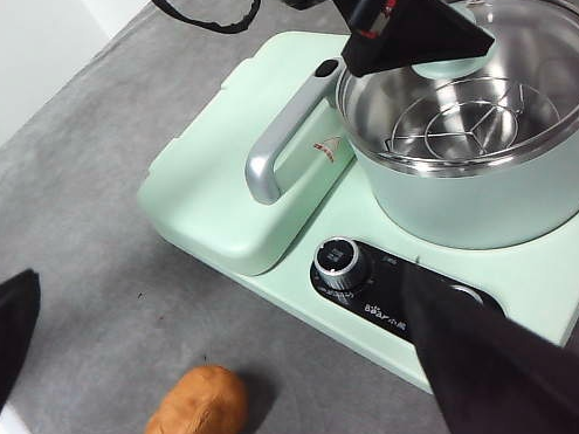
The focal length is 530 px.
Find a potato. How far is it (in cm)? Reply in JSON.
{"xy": [198, 404], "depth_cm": 37.5}
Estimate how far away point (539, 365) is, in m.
0.079
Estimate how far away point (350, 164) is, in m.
0.446
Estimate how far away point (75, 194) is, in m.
0.710
